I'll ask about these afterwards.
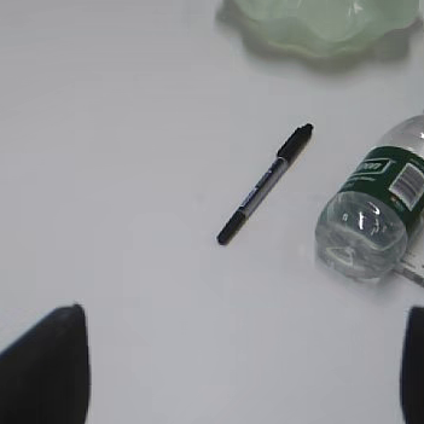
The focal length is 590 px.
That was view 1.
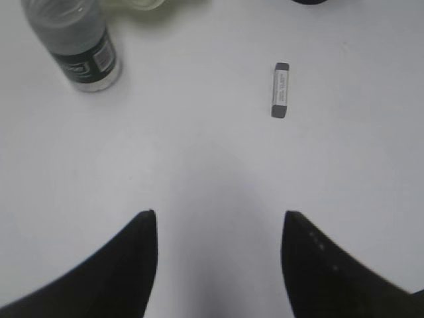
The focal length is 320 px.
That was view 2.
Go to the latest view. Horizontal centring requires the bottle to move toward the right.
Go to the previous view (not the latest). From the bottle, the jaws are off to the left as seen in the photo.
